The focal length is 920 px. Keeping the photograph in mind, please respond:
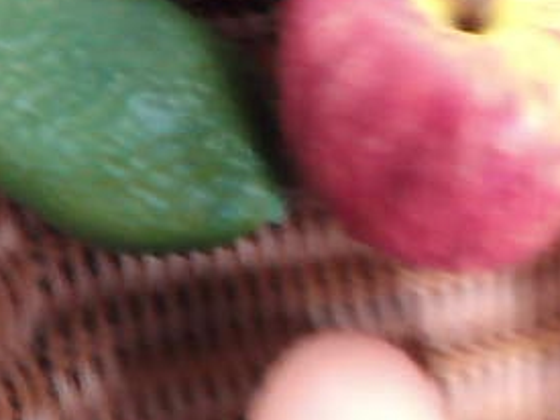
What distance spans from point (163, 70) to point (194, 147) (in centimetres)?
1.5

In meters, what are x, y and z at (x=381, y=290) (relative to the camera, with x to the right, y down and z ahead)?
(0.023, 0.019, 0.216)

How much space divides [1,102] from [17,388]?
0.067m

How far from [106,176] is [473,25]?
0.072 m

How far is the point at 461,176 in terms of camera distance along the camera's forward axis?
15.5cm

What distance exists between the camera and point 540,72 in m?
0.151

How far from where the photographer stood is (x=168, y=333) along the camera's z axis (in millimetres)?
218

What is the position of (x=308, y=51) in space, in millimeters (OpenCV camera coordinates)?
(5, -27, 164)

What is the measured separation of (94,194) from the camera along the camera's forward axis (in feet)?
0.589

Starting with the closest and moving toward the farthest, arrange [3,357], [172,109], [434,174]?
1. [434,174]
2. [172,109]
3. [3,357]

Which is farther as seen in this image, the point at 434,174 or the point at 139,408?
the point at 139,408

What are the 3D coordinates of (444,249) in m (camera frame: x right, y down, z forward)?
(0.031, 0.007, 0.172)

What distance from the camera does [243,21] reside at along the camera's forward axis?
230 mm

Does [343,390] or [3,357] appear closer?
[343,390]

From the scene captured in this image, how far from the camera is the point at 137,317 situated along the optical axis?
0.721ft

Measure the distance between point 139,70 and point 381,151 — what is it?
4.7 centimetres

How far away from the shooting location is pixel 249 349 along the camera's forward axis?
21.6 centimetres

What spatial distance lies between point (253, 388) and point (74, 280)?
47 millimetres

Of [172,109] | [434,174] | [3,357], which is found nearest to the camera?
[434,174]

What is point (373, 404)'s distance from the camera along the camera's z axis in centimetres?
17.6

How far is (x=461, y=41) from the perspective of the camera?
15.3 cm

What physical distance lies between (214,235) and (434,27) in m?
0.064

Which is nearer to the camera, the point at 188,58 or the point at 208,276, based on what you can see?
the point at 188,58
